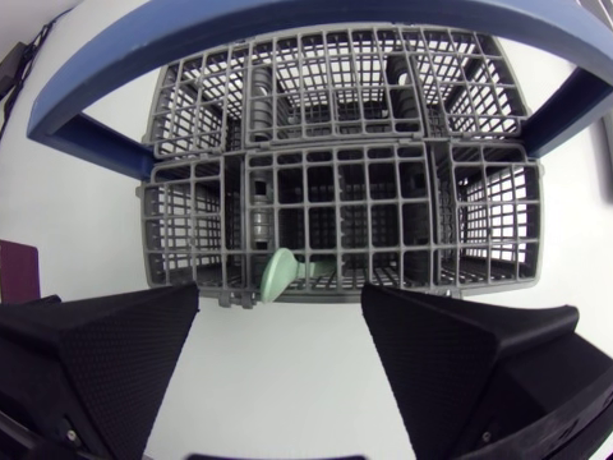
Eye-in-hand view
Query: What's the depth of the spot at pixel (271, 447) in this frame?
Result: 0.256 m.
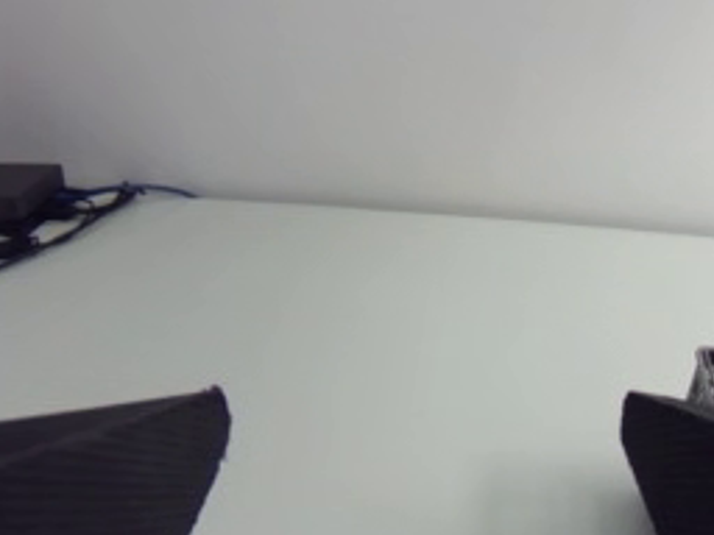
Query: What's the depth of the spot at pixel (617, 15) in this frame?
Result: 0.617 m.
